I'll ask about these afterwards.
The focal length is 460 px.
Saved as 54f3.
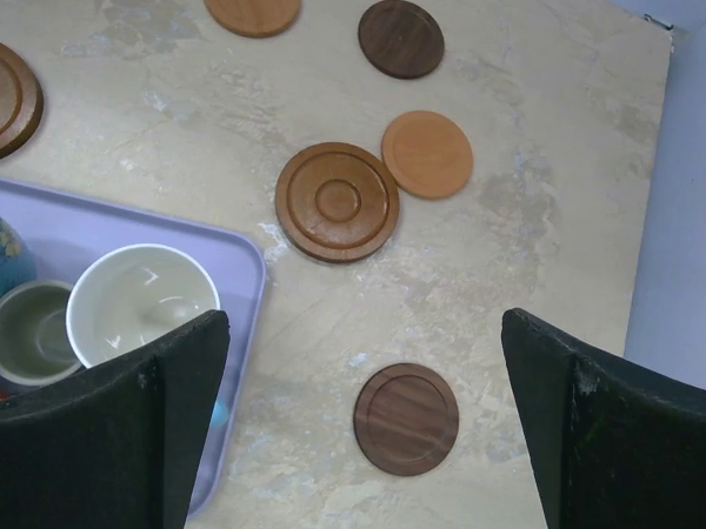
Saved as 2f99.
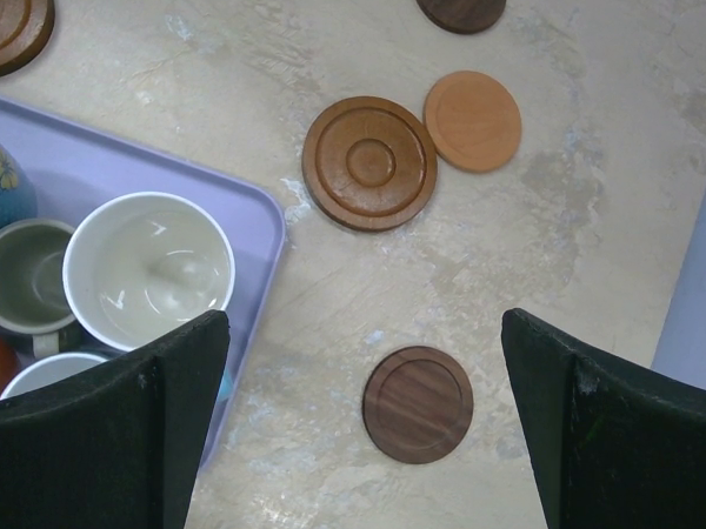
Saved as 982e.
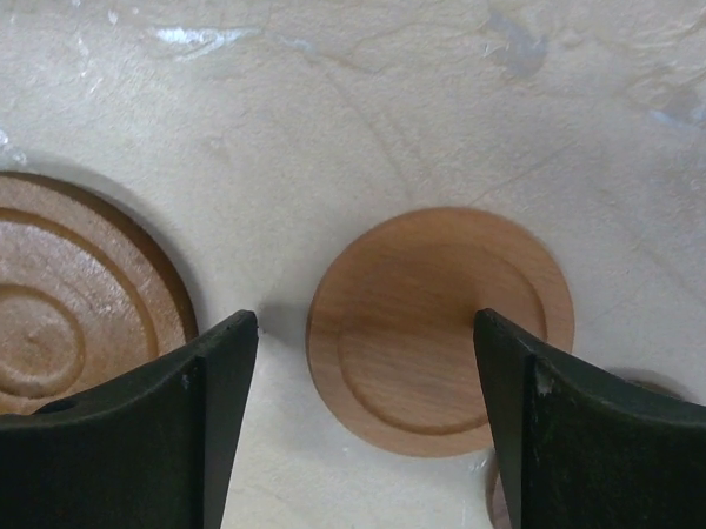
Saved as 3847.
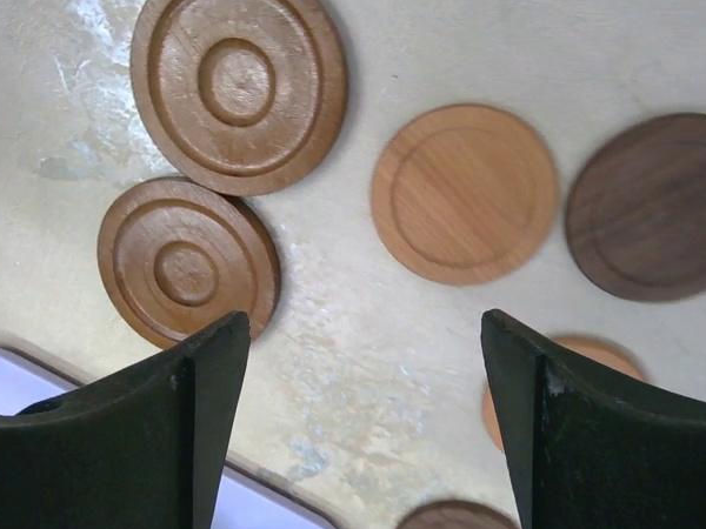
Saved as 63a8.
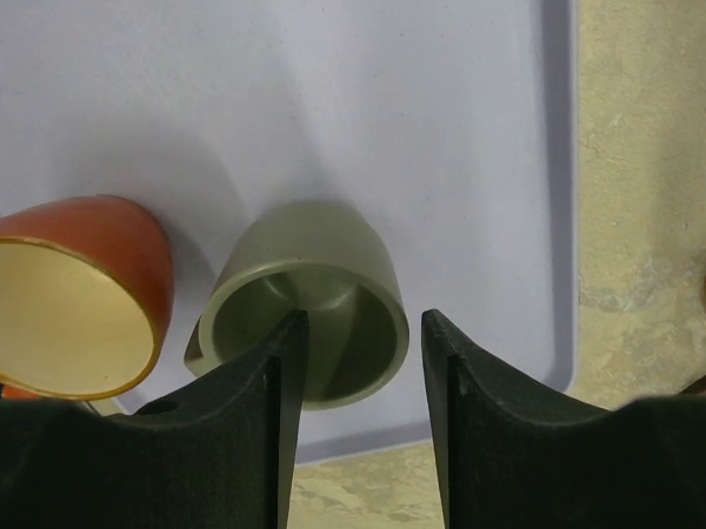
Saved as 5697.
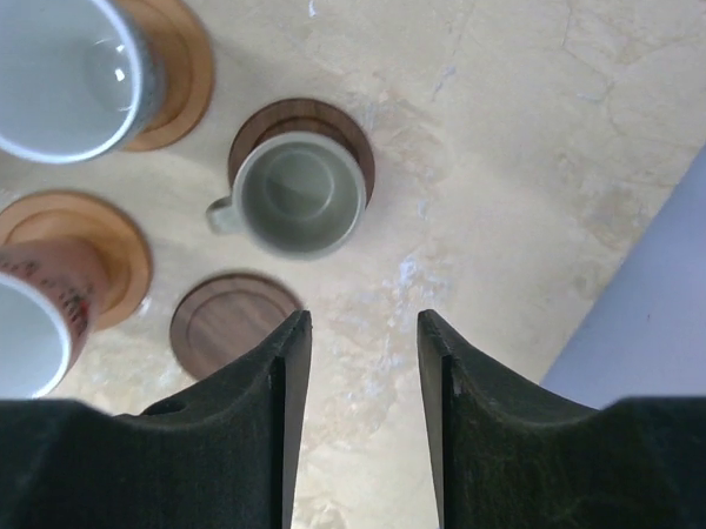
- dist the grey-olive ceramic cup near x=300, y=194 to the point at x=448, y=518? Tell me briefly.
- Roughly 21.7 cm.
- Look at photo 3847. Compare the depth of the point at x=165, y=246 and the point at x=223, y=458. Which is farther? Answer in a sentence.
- The point at x=165, y=246 is farther.
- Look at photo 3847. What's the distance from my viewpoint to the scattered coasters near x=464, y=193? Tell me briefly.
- 22.5 cm, roughly.
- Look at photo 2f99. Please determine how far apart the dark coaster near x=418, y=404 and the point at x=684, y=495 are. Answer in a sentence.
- That's roughly 30.3 cm.
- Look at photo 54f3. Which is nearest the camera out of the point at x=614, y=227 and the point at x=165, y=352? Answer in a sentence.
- The nearer one is the point at x=165, y=352.
